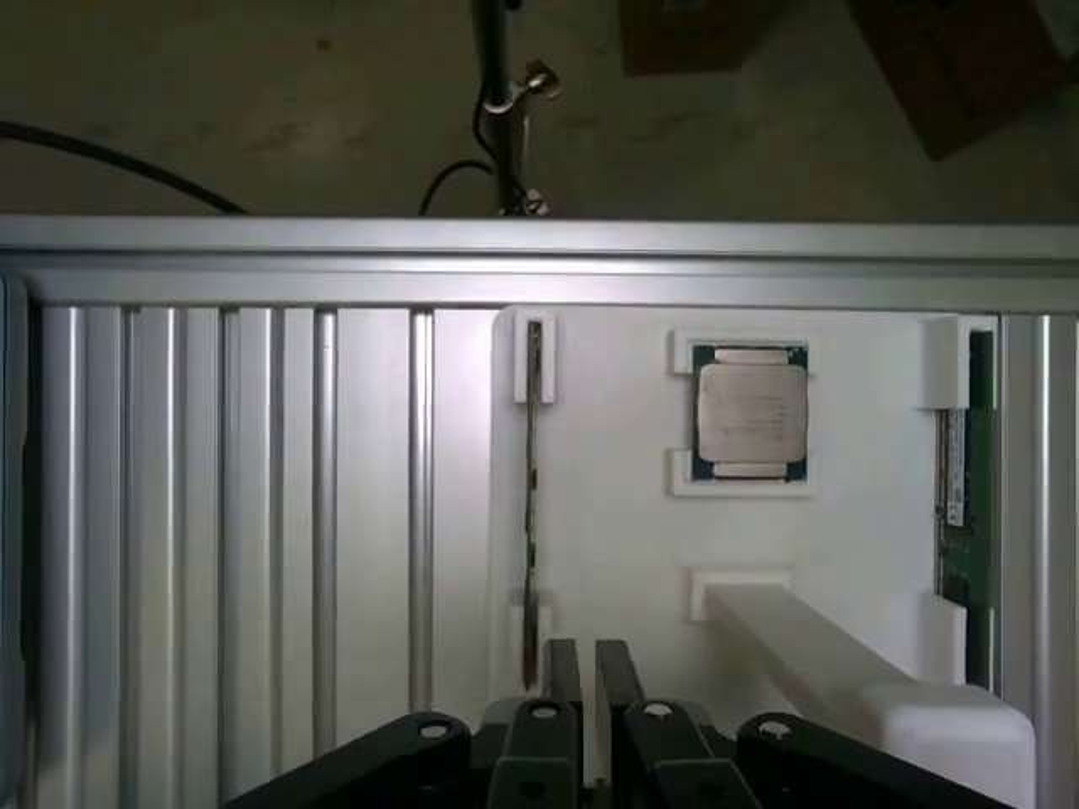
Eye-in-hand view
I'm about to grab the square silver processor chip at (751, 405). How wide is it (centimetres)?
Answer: 4.2
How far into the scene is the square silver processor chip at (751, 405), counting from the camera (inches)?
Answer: 10.0
